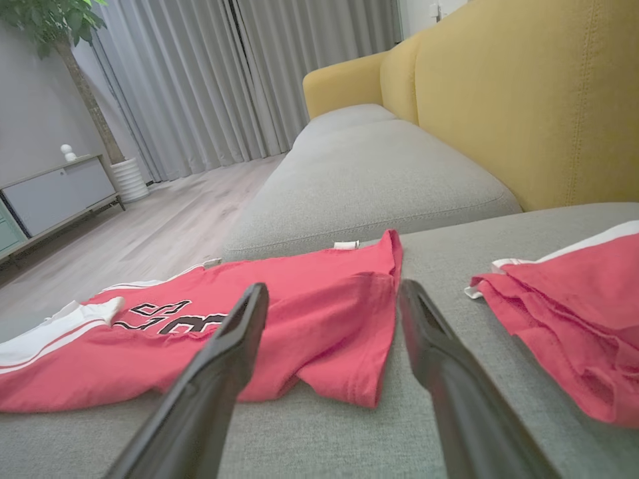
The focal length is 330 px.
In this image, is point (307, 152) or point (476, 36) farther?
point (307, 152)

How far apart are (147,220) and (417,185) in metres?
2.285

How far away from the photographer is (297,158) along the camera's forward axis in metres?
1.070

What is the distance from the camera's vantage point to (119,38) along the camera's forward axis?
3381 millimetres

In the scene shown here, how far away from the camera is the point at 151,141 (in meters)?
3.764

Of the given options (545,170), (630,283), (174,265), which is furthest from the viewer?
(174,265)

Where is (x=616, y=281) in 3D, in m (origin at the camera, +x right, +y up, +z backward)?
(0.183, -0.025, -0.190)

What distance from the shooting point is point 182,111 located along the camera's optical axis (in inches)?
142.95

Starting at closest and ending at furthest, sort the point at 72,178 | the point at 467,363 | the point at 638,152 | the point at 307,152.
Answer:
the point at 467,363 < the point at 638,152 < the point at 307,152 < the point at 72,178

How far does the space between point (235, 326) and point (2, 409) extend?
30.7cm

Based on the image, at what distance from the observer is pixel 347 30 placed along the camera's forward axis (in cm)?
322.1

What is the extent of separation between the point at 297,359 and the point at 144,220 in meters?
2.546

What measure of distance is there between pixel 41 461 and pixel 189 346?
0.380 ft

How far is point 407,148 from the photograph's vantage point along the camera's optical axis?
86.3 centimetres

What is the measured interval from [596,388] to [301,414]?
153mm

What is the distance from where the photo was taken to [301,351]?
20.9 centimetres

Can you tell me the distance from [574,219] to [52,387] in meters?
0.520

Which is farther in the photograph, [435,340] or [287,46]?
[287,46]

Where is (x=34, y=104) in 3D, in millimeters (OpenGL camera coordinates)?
(-2235, 1057, -2624)

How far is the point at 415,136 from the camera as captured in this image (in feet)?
3.356

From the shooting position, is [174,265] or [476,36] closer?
[476,36]

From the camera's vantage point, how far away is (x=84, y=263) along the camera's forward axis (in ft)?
6.070

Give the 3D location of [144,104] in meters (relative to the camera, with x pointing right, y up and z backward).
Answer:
(-1.865, 1.430, -3.620)
